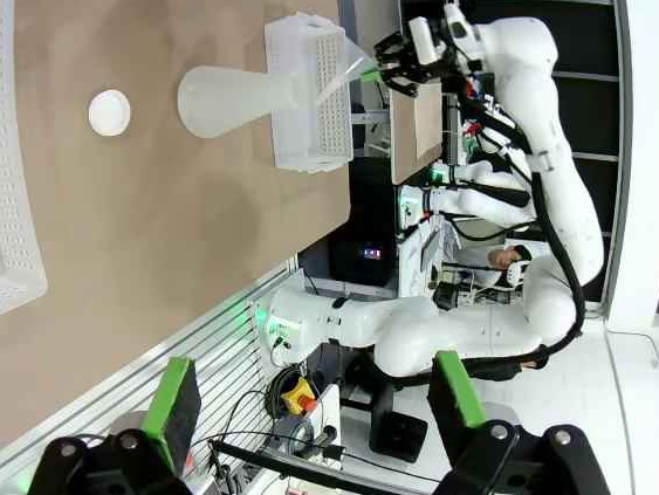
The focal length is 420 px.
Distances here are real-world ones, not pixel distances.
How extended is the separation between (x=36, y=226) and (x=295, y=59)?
1.812ft

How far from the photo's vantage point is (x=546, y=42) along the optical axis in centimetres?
57.9

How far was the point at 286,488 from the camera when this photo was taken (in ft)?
3.462

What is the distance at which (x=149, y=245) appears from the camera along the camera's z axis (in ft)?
1.657

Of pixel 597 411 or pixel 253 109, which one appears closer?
pixel 253 109

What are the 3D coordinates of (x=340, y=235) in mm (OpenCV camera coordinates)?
(73, -80, 2905)

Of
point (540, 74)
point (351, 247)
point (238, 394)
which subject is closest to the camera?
point (540, 74)

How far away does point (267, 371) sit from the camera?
1.041 metres

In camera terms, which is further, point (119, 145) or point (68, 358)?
point (119, 145)

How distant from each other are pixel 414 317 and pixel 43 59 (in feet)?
2.587

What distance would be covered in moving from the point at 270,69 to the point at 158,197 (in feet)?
1.108

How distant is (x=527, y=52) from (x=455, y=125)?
3.358 meters

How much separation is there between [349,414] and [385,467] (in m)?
0.841

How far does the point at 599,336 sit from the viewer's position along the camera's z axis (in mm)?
3989

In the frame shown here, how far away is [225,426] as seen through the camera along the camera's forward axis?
896mm

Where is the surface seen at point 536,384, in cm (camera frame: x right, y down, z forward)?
(192.4, 126.0, 347.0)

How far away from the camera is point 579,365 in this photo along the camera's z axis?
3.606 m

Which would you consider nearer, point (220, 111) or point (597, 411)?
point (220, 111)

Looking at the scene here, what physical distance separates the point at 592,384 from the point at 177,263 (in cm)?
404.6

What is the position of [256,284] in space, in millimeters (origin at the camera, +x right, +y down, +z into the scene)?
(-169, 88, 980)

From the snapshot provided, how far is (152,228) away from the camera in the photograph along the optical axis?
510mm

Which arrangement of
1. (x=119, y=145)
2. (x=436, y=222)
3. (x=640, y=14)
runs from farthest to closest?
(x=640, y=14) > (x=436, y=222) > (x=119, y=145)

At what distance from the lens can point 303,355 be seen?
1.038 meters
